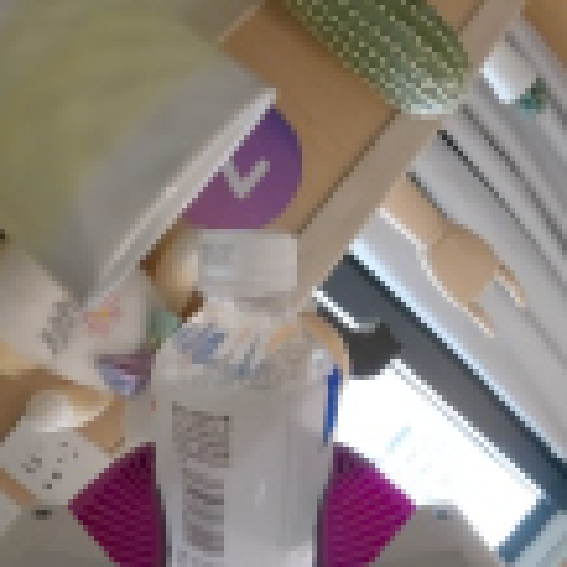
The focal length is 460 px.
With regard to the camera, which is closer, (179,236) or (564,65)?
(179,236)

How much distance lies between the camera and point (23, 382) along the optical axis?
339mm

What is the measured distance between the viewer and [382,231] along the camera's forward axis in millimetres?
751

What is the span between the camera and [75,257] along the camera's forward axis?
0.10m

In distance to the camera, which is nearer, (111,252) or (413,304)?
(111,252)

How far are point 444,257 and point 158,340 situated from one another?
1.202 ft

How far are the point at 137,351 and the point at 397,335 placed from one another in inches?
31.27

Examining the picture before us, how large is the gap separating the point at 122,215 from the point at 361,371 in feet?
1.38

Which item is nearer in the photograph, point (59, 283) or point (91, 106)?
point (91, 106)

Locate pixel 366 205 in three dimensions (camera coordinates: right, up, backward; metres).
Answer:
(0.073, 0.067, -0.387)

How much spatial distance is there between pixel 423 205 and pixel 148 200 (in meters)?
0.45

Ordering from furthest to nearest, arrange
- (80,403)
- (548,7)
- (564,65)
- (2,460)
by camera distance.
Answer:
(564,65)
(548,7)
(2,460)
(80,403)

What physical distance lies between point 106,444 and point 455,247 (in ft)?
1.41

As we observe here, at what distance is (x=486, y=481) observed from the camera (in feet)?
4.17

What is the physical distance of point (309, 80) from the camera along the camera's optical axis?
0.37 m

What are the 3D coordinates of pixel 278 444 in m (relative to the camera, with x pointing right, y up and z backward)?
(-0.001, -0.038, -0.103)

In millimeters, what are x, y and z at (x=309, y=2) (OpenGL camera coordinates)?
(25, 209, -295)

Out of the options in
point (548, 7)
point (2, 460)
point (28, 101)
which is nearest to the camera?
point (28, 101)

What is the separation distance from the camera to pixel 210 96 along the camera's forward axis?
10.0 cm

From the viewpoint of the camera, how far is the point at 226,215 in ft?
1.19

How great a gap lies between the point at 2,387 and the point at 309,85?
0.38 meters

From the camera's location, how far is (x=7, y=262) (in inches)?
9.09

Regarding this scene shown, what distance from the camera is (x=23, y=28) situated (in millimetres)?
87
